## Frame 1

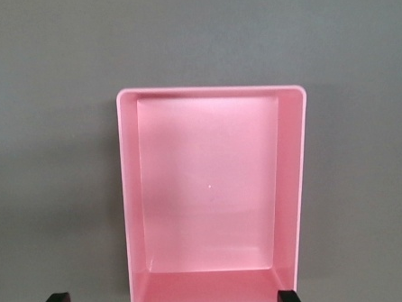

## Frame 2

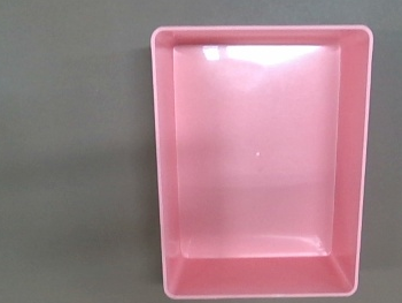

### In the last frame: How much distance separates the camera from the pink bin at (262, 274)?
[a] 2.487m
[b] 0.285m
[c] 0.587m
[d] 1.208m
c

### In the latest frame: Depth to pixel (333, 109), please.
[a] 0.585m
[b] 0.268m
a

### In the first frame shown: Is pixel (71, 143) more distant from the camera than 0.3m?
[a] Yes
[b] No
a

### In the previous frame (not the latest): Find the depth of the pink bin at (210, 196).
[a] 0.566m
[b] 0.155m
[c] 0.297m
a

